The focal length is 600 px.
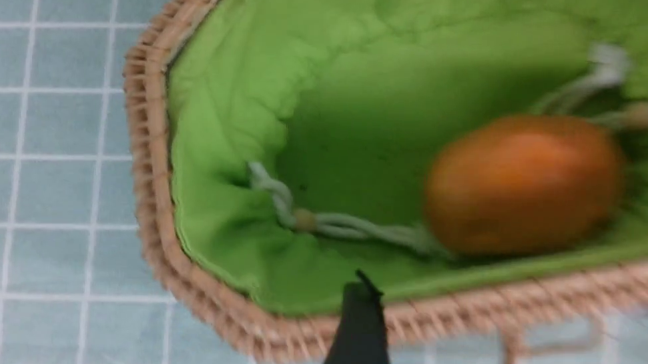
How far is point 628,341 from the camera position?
0.335m

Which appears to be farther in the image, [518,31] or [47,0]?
[47,0]

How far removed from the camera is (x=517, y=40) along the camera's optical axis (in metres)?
0.324

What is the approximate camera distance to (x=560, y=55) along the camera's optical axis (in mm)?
321

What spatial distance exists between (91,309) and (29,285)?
38 millimetres

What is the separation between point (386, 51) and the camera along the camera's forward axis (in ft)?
1.089

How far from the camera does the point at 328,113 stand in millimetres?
340

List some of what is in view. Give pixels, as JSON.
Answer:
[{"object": "basket", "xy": [150, 129]}, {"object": "potato", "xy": [522, 185]}]

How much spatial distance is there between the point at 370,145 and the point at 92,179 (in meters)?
0.163

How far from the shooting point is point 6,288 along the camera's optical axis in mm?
339

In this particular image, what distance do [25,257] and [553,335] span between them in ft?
0.978

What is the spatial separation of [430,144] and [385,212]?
0.152 ft

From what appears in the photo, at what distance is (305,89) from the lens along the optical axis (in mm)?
336

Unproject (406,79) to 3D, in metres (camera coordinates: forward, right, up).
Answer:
(0.337, 0.046, 0.057)

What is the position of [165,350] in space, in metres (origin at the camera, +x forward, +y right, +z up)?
(0.333, -0.088, -0.093)

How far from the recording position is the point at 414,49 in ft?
1.087
